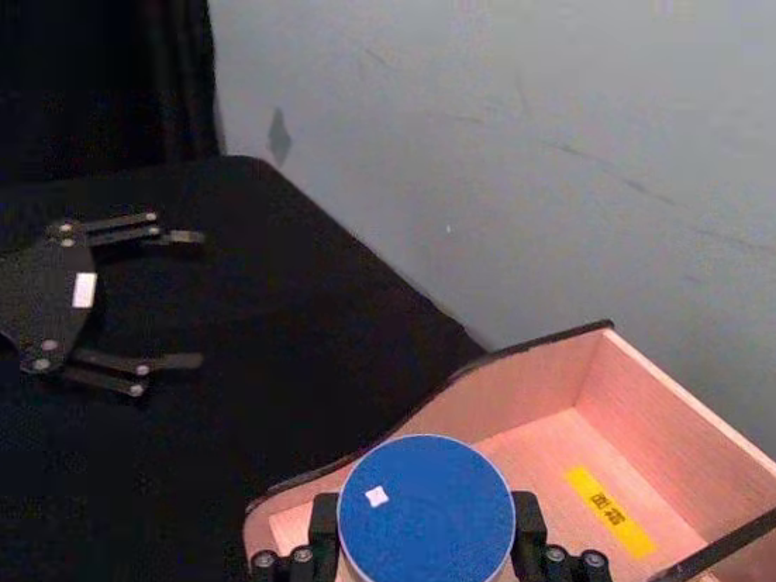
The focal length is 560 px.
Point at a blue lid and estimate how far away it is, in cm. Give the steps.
Location: (424, 516)
Endpoints: (337, 519), (514, 519)
Size in the image = 514 - 337 = 177 px
True size ≈ 4.7 cm
Depth = focal length * true size / size in the image = 560 * 4.7 / 177 = 14.9 cm
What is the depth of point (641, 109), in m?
0.297
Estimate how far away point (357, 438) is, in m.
0.389
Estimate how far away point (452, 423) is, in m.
0.262
